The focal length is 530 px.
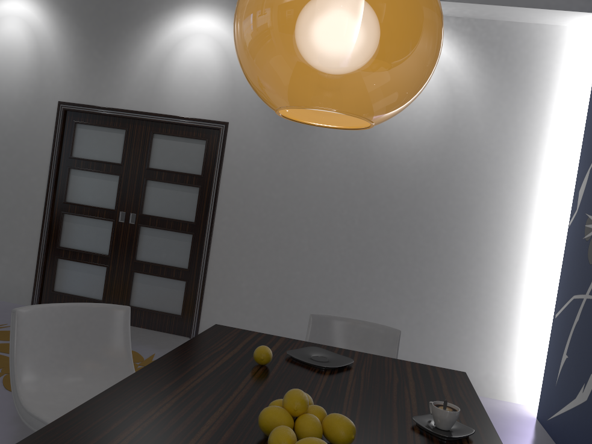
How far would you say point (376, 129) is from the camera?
474cm

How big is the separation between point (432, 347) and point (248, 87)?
113 inches

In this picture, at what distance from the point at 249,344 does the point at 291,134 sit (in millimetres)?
2983

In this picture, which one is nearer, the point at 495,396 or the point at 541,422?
the point at 541,422

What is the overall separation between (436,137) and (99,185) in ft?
10.6

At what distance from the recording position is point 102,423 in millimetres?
1286

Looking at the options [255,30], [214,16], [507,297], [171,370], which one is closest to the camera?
[255,30]

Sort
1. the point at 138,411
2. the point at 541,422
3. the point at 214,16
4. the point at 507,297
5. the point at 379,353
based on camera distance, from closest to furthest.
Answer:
the point at 138,411 < the point at 379,353 < the point at 541,422 < the point at 507,297 < the point at 214,16

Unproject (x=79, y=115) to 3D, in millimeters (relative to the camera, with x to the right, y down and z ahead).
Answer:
(-2132, -1048, 5245)

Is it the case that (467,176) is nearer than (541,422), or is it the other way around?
(541,422)

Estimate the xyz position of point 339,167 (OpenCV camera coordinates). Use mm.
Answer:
(389, -492, 4795)

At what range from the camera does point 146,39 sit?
510cm

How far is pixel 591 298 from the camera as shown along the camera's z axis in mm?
3522

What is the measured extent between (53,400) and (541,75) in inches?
170

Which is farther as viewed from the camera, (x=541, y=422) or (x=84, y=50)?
(x=84, y=50)

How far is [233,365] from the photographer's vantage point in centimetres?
188

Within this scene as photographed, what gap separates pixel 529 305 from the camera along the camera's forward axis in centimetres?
453

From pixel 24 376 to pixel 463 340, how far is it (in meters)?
3.59

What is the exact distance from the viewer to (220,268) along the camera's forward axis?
16.4ft

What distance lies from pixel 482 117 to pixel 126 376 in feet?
11.8

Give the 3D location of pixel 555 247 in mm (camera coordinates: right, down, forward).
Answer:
(2178, 217, 4491)

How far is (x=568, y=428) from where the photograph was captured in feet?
11.7

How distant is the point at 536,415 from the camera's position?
4.31 meters
